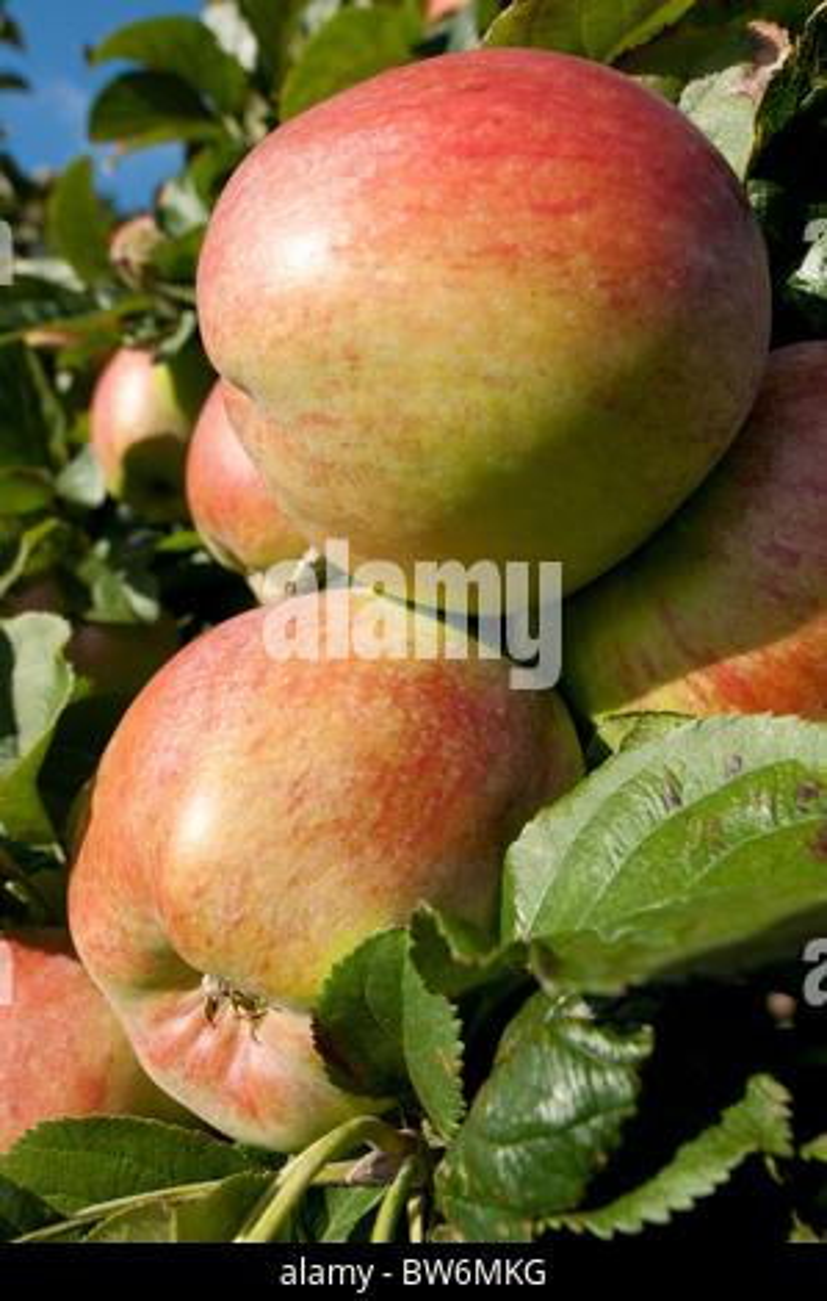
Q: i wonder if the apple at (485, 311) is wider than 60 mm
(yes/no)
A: Yes
